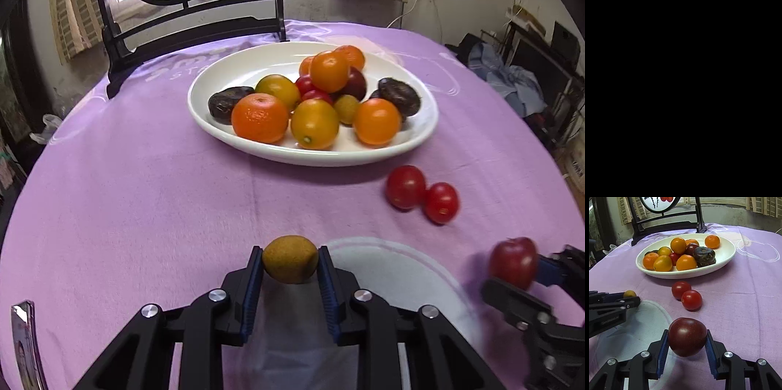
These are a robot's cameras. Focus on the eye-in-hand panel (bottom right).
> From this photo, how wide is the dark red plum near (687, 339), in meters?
Approximately 0.035 m.
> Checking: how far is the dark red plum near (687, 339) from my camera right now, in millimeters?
I'd estimate 93 mm.
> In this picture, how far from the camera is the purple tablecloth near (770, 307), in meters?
It's roughly 0.153 m from the lens.
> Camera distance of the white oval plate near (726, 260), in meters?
It's 0.194 m away.
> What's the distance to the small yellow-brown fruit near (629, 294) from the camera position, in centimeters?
19.6 cm, roughly.
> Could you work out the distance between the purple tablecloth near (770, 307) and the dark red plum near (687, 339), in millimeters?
Straight line: 152 mm.
